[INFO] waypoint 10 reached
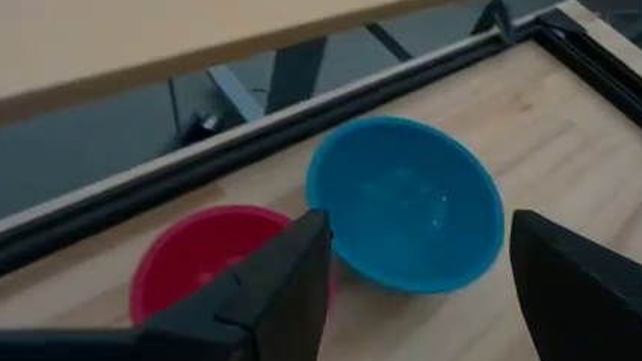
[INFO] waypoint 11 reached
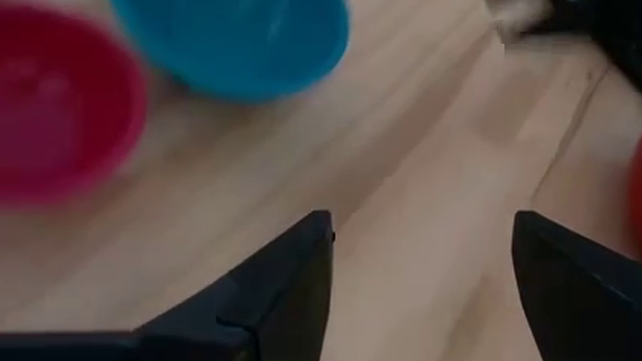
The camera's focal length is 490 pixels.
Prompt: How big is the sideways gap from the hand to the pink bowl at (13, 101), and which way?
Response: Roughly 23 centimeters left.

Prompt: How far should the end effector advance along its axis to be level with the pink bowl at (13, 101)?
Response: About 17 centimeters.

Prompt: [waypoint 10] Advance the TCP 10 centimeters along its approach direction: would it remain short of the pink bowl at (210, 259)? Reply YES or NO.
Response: YES

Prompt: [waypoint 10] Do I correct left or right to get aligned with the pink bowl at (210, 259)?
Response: Left, no doubt.

